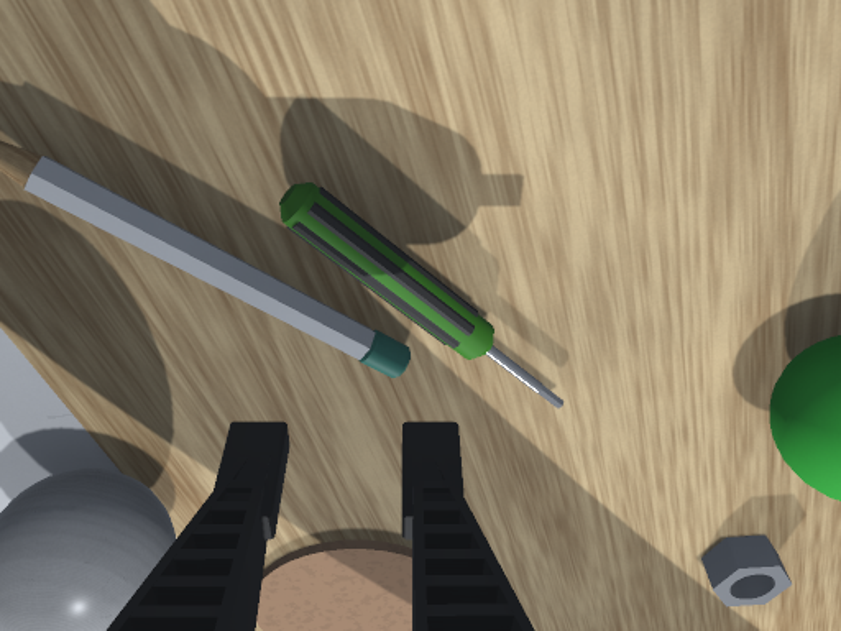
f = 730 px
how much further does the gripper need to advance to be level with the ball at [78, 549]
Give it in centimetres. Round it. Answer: About 3 cm along the axis.
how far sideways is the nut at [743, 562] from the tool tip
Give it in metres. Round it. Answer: 0.13 m to the right, approximately.
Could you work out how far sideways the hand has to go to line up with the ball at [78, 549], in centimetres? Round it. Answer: It's 8 cm to the left.
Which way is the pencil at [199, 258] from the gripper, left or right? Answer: That's left.
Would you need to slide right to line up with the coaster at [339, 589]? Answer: Nope
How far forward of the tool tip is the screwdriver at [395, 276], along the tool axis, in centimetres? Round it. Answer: Something like 6 cm.
